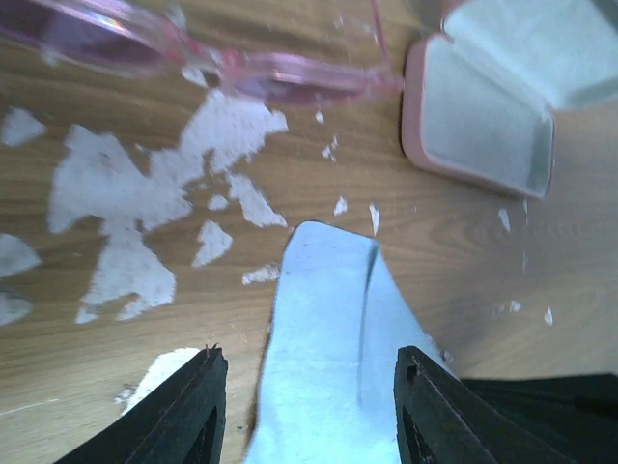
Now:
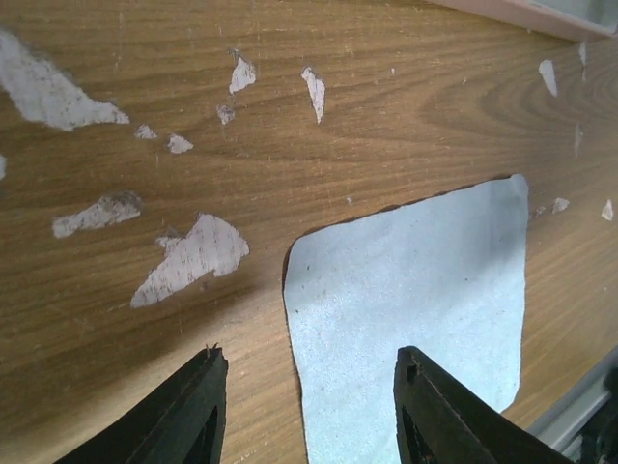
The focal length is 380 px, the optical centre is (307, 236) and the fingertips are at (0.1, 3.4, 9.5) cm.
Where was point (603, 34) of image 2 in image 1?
[537, 197]
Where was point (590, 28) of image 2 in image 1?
[528, 194]
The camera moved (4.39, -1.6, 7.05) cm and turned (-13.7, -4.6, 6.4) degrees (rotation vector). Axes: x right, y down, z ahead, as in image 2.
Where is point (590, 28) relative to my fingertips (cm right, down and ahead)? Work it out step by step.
In image 1: (528, 194)
Lens distortion: small
With the camera's turn undone = (528, 194) rotated by (13.7, 4.6, -6.4) degrees = (576, 63)
Disparity in y = 63 - 28 = 35 px
Pixels from centre = 63 - 236 = -173 px
Depth = (focal length * move down - pixels from centre * move ahead) / disparity = (380 * (-1.6) - (-173) * 7.05) / 35 = (-608 - (-1219.65)) / 35 = 611.65 / 35 = 17.5 cm
Right of the camera ≈ 13.2 cm
Down from the camera ≈ -9.7 cm
From the fingertips = (right, down, depth) - fingertips = (13.2, -9.7, 17.5) - (0.1, 3.4, 9.5) = (13.1, -13.1, 8.0) cm
Between the fingers? no
